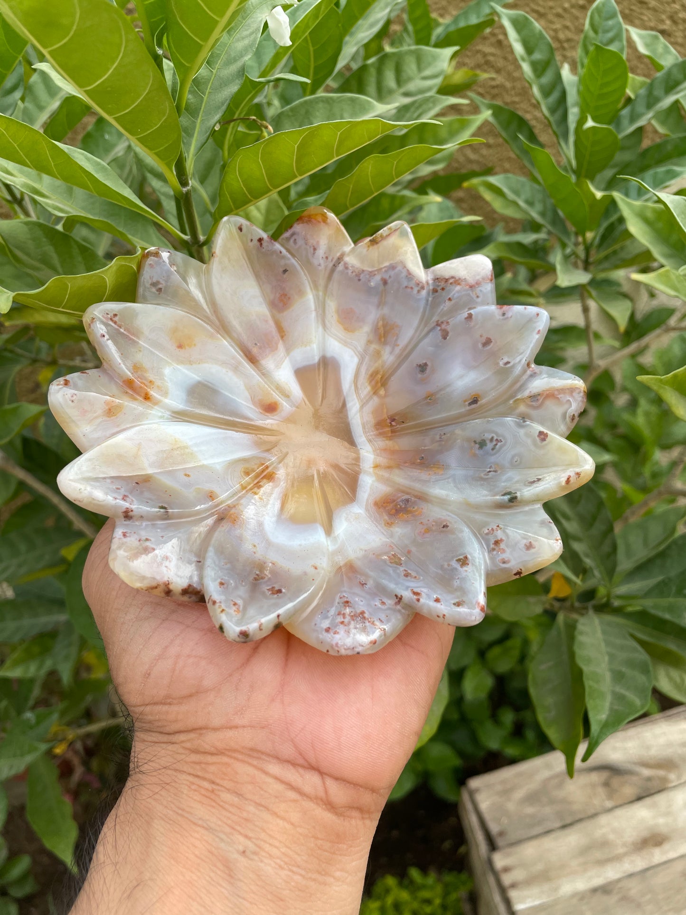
Query: Order pixel (369,721) and pixel (612,34) by distance to the camera: which is closest?
Result: Pixel (369,721)
Query: What is the distance between the carved stone lotus bowl at (320,435) and the broad green leaf at (291,158), measured point to point?
Result: 91 millimetres
Query: What's the camera's distance to the broad green leaf at (291,158)?
Result: 264 millimetres
Query: Less than 100 millimetres from the camera: is that where the carved stone lotus bowl at (320,435) is? Reply YES or NO.
Result: NO
Query: distance camera pixel (387,89)
Result: 331 millimetres
Query: What's the straight distance from pixel (369,721) over to pixel (301,312)?
Result: 138 millimetres
Query: How far does the camera sit from pixel (301,312)?
Result: 294 millimetres
